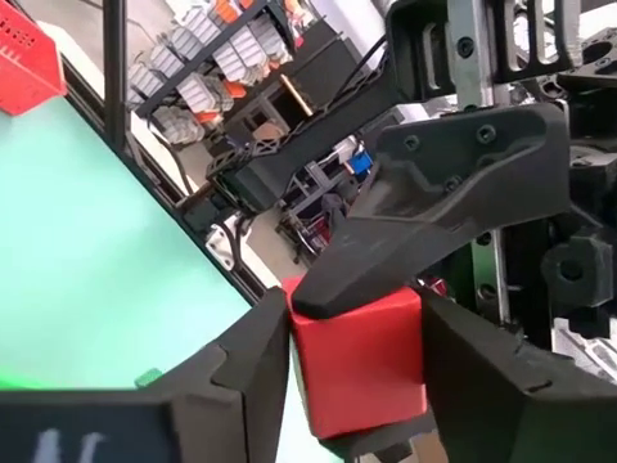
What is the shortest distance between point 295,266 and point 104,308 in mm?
3230

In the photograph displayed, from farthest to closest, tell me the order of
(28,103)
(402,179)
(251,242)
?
1. (251,242)
2. (28,103)
3. (402,179)

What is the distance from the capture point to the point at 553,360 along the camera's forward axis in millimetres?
66

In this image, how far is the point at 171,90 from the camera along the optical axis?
2355 mm

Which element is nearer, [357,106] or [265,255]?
[357,106]

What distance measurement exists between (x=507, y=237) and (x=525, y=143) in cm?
4.2

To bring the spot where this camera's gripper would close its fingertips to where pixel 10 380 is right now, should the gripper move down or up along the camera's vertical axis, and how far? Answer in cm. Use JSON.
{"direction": "down", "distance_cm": 5.1}

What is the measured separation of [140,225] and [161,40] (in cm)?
225.3

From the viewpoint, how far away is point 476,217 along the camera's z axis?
0.342 feet

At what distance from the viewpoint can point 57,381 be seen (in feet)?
0.90

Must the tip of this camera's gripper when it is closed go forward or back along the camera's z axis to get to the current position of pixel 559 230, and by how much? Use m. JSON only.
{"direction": "forward", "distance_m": 0.029}

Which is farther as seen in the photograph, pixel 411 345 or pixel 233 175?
pixel 233 175

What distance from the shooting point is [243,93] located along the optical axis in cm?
281.6

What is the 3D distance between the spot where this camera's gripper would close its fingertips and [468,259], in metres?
0.06

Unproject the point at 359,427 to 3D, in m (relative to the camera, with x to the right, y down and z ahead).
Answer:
(0.011, 0.042, 0.089)

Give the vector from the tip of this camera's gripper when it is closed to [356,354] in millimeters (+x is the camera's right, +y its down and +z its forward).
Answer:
(-1, 7, -21)

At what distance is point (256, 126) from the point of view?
3.45 m

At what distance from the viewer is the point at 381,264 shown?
0.09m

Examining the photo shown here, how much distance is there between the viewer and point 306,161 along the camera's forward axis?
519 millimetres

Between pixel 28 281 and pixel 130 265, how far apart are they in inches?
4.35

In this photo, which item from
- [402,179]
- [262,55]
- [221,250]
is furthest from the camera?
[262,55]

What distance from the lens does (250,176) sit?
1.698ft

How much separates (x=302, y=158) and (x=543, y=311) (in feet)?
1.33

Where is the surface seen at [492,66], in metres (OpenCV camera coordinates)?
(0.057, -0.051, 0.127)

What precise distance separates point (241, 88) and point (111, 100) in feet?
7.86

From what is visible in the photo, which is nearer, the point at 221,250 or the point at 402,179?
the point at 402,179

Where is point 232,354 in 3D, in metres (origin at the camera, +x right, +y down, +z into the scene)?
(-0.013, 0.020, 0.068)
